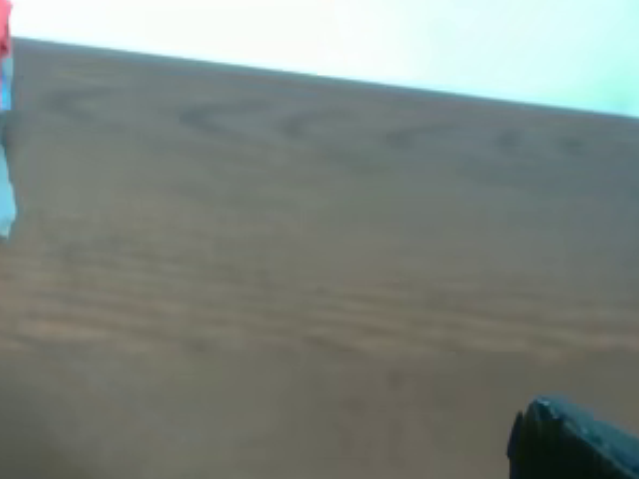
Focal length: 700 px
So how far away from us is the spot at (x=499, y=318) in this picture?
53.2cm or so.
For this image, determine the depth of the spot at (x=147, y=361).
It's roughly 39.4cm from the lens.
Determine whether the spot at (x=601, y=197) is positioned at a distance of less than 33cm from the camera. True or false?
False.
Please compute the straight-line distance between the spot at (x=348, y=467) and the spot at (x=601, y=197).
I'd say 44.4cm.
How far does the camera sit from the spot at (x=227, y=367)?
That's 41.2cm.
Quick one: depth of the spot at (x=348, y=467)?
Depth: 39.3cm.
